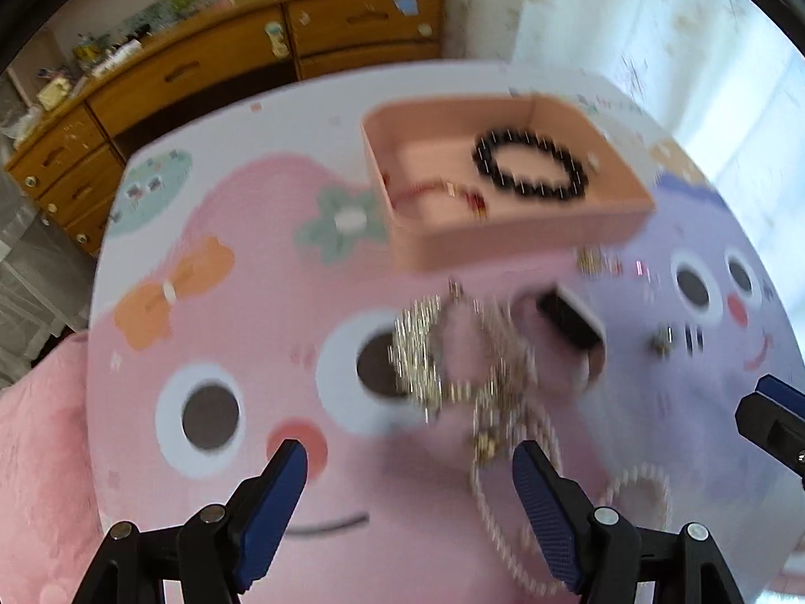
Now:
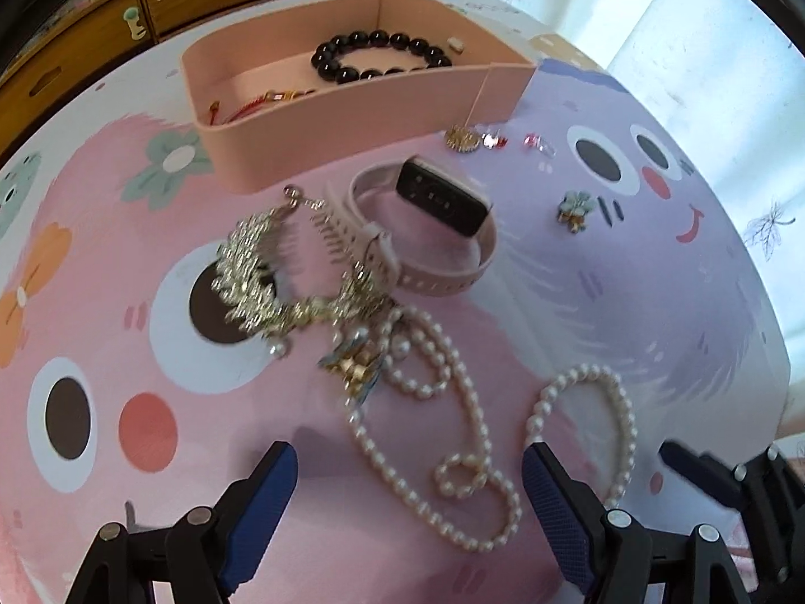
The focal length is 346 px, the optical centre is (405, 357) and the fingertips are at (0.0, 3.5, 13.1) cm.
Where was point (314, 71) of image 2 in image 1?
[474, 164]
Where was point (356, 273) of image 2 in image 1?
[500, 369]
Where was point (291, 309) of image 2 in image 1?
[447, 388]
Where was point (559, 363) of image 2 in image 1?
[627, 462]
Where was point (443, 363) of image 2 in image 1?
[546, 447]
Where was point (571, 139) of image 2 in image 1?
[673, 265]
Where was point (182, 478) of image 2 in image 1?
[320, 496]
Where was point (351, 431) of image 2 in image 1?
[470, 490]
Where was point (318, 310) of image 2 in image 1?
[468, 393]
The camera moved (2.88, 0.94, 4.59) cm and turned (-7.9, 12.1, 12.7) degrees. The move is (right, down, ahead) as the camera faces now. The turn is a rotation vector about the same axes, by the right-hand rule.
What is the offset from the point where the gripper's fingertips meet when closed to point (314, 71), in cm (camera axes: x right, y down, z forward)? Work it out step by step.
Match in image 1: (474, 164)
Lens distortion: too large to triangulate
Estimated depth ~ 16.6 cm
Right of the camera ~ -6.1 cm
Down from the camera ~ -19.2 cm
From the fingertips = (right, down, depth) - fingertips = (-6.1, -19.2, 16.6) - (0.0, 3.5, 13.1) = (-6.1, -22.7, 3.5) cm
Between the fingers? no
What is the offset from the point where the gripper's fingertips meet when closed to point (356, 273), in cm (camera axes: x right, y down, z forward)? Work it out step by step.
Match in image 1: (500, 369)
Lens distortion: too large to triangulate
Estimated depth ~ 13.1 cm
Right of the camera = (x - centre x) * depth / focal length = (356 - 405) * 13.1 / 346 = -1.9 cm
Down from the camera = (y - centre y) * depth / focal length = (273 - 357) * 13.1 / 346 = -3.2 cm
From the fingertips = (right, down, depth) - fingertips = (-1.9, -3.2, 13.1) - (0.0, 3.5, 13.1) = (-1.9, -6.7, 0.0) cm
Between the fingers? no
